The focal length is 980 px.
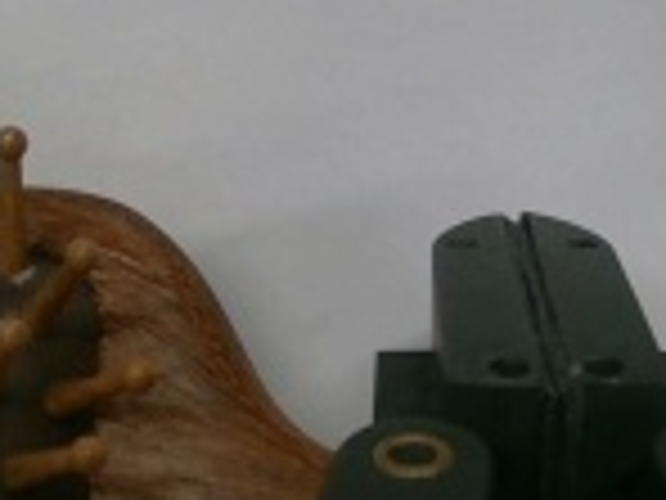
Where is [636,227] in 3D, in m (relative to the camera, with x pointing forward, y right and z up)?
(0.126, 0.040, 0.003)

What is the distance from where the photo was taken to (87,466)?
0.089 metres

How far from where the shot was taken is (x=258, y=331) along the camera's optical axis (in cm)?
12.3

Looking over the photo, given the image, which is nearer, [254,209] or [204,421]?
[204,421]

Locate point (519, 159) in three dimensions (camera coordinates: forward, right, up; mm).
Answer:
(130, 25, 12)

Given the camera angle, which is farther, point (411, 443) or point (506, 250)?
point (506, 250)

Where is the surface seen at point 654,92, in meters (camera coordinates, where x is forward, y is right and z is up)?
(0.133, 0.045, 0.022)

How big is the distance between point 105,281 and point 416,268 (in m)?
0.042

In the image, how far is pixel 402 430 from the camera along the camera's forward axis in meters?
0.073

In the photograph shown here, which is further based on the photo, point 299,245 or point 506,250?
point 299,245

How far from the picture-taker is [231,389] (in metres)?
0.095

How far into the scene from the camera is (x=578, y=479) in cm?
7.5

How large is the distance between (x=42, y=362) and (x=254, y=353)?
3.2cm

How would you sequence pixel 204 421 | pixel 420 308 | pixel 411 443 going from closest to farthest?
1. pixel 411 443
2. pixel 204 421
3. pixel 420 308

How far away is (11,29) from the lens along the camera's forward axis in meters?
0.141

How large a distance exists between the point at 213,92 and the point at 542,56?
0.046 meters

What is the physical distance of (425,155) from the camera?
0.429 feet

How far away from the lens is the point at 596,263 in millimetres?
90

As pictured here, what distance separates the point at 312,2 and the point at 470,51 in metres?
0.024

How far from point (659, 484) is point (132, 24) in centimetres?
10.1

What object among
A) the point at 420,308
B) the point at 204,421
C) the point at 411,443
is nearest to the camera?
the point at 411,443

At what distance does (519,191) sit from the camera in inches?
5.06
